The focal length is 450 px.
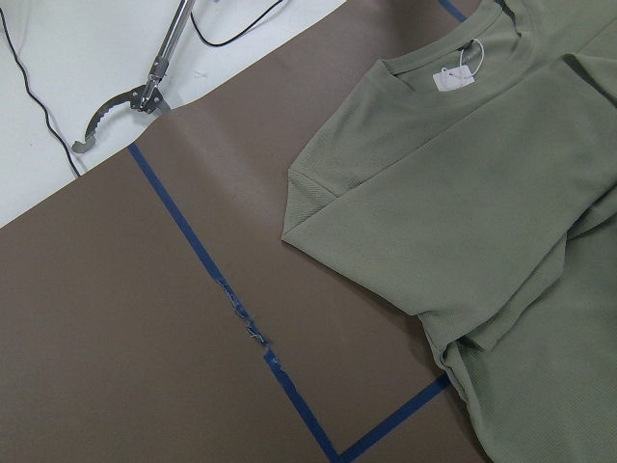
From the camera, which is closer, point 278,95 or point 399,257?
point 399,257

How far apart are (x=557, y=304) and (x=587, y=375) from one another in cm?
6.4

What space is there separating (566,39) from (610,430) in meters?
0.40

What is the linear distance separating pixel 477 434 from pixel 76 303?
1.314 ft

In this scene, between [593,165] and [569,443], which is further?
[593,165]

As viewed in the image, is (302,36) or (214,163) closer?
(214,163)

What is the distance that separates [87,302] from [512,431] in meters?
0.42

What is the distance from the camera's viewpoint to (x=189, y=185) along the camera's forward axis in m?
0.49

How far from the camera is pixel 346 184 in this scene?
46.8cm

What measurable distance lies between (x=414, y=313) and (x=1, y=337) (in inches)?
16.32

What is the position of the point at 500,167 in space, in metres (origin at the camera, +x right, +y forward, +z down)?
(0.193, 0.451, -0.067)

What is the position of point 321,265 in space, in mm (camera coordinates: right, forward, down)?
(12, 444, 31)

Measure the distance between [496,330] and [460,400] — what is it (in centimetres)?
6.9

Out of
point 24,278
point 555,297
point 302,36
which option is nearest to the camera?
point 555,297

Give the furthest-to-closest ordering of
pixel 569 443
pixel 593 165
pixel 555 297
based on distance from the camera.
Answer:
pixel 593 165 > pixel 555 297 > pixel 569 443

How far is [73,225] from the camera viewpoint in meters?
0.49

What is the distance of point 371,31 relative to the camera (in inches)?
20.93

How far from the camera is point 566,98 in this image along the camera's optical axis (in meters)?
0.47

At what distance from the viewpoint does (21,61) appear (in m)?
0.72

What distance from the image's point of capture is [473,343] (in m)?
0.40

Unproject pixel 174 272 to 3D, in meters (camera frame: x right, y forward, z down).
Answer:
(-0.137, 0.459, 0.039)

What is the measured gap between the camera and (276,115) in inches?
20.00

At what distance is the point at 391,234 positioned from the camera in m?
0.44
